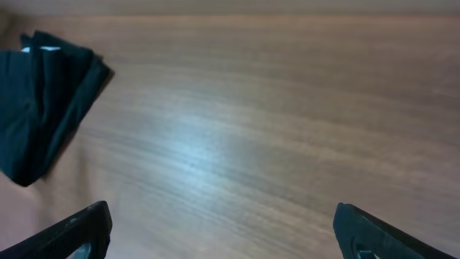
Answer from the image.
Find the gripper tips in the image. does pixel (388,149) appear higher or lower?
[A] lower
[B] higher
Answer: B
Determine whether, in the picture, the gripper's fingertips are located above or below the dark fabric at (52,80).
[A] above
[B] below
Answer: B
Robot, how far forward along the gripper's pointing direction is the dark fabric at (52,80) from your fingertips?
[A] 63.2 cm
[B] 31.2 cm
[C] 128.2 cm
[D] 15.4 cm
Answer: B
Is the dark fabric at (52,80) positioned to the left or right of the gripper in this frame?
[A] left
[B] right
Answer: A
